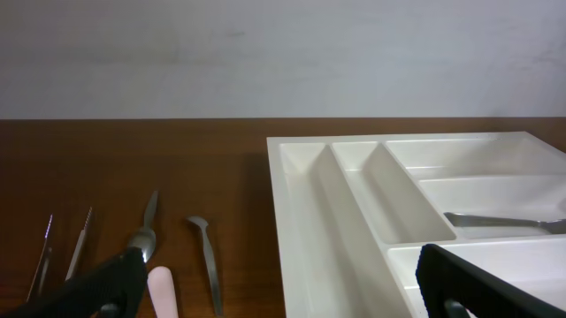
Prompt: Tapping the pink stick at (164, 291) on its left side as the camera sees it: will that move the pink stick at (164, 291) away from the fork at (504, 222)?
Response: no

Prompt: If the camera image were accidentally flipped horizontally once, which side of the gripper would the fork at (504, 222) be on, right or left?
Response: left

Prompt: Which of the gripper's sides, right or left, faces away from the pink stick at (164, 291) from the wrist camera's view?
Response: right

